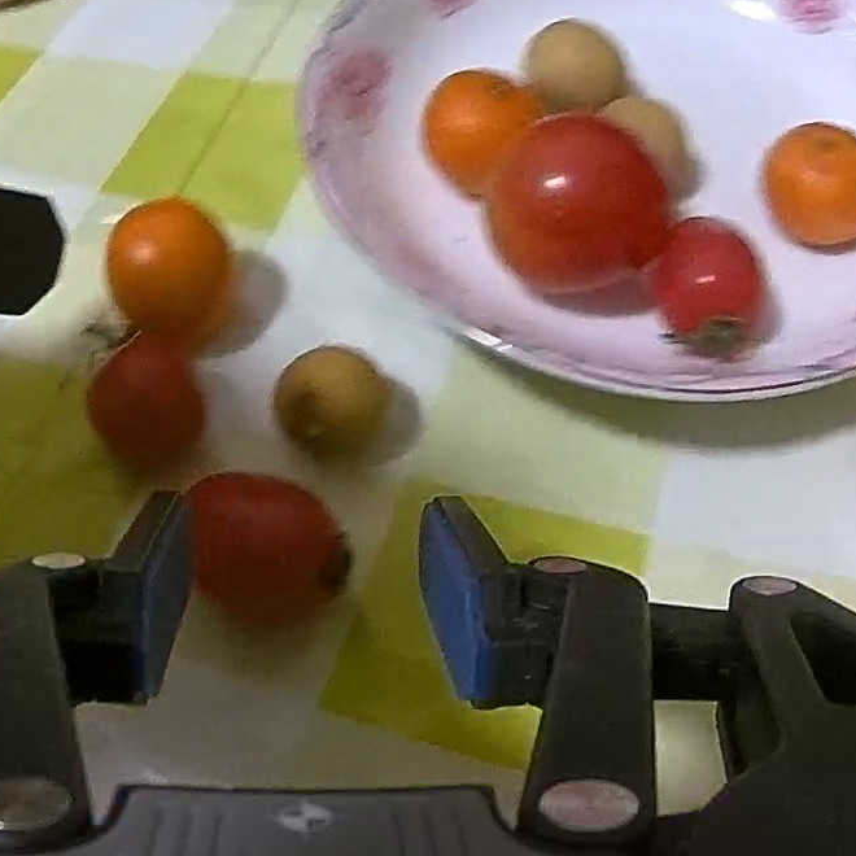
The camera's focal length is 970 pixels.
Which of the two, the red fruit located at x=147, y=409 or the tomato located at x=579, y=204, is wider in reality?
The tomato.
left or right: which way does the tomato located at x=579, y=204 go to reach the red fruit located at x=147, y=409?
Left.
vertically in the picture, does the tomato located at x=579, y=204 go down or up to reach the red fruit located at x=147, y=409?
Down.
Does the plate located at x=737, y=22 need moving right or left to be centred horizontally in the frame?
Left.
